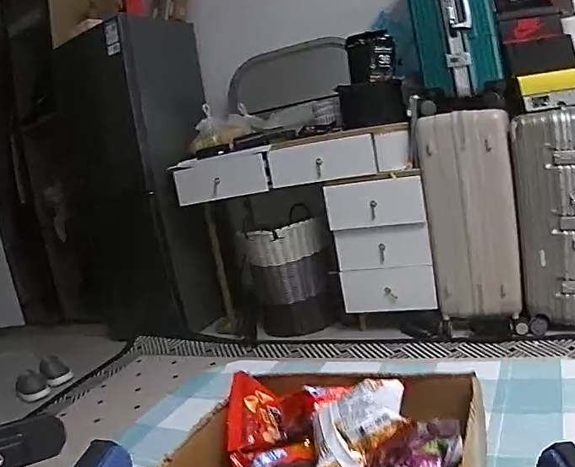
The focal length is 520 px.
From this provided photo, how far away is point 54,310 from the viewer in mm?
2774

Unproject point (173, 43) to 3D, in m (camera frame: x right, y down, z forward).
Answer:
(-0.533, -0.888, 2.264)

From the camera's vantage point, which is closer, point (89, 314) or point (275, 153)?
point (275, 153)

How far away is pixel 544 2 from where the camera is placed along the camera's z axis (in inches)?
60.01

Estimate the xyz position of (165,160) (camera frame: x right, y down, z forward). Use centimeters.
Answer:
(-52.1, -31.9, 217.1)

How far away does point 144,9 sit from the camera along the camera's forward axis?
2.401m

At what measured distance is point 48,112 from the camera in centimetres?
242.2

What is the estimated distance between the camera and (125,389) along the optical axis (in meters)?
1.837

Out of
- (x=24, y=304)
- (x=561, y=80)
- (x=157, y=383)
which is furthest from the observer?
(x=24, y=304)

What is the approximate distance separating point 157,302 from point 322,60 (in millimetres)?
1281

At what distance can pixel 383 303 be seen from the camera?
186.6 centimetres

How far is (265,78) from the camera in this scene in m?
2.309

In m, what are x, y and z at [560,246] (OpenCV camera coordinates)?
(0.869, 0.021, 1.505)

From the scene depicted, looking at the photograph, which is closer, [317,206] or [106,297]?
[317,206]

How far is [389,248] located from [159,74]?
124.9cm

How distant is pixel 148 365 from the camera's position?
203.1cm

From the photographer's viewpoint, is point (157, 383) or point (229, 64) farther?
point (229, 64)

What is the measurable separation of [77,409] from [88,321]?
103.1cm

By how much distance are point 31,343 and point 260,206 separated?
156.6cm

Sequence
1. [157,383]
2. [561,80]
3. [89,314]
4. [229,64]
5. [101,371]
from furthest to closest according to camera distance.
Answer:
[89,314]
[229,64]
[101,371]
[157,383]
[561,80]

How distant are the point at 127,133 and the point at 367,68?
102.6 cm

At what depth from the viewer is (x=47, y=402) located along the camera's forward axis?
5.979 ft

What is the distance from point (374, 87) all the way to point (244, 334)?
3.672 feet
